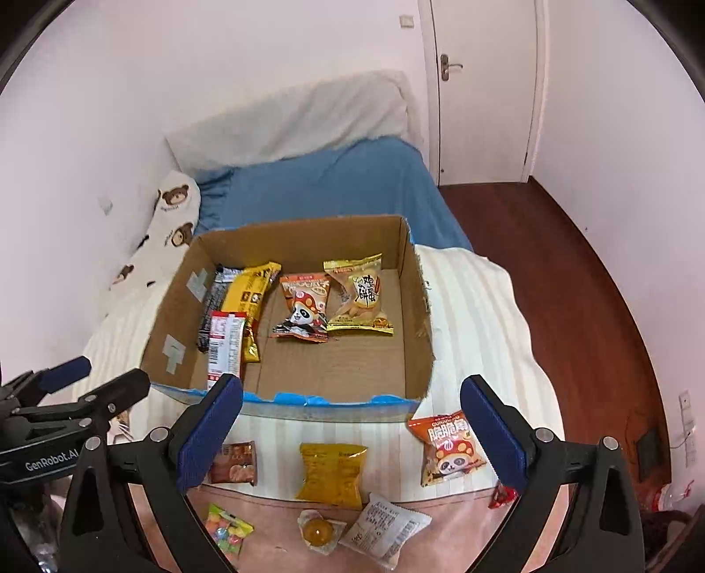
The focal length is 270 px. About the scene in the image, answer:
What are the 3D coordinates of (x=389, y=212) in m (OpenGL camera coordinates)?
(0.149, 0.326, -0.989)

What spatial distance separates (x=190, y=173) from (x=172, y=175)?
243 mm

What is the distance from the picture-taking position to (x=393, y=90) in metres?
1.191

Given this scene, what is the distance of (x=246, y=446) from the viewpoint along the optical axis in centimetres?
30.2

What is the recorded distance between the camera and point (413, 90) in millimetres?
1226

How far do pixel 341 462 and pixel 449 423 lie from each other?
0.436 ft

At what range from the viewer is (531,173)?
166.3cm

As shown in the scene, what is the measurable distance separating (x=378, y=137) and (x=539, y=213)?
4.075 feet

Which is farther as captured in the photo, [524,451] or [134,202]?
[134,202]

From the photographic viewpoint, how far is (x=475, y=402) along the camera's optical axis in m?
0.092

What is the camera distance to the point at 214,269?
430 mm

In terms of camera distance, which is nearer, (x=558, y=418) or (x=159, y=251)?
(x=558, y=418)

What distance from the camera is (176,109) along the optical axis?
1.100m

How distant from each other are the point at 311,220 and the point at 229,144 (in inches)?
57.46

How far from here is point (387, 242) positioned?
390mm

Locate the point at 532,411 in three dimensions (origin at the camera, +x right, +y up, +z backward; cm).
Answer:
(24.2, -14.9, -28.1)

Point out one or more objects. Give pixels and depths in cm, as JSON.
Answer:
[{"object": "yellow packet", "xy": [333, 476], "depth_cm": 26.8}, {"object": "wooden floor", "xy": [551, 265], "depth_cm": 128.5}, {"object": "white packet", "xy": [384, 527], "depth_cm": 23.6}, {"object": "open cardboard box", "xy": [419, 309], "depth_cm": 29.7}, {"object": "white door", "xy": [480, 88], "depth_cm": 117.6}, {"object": "orange panda packet", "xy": [450, 448], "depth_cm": 26.1}]

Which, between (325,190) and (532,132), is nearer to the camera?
(325,190)
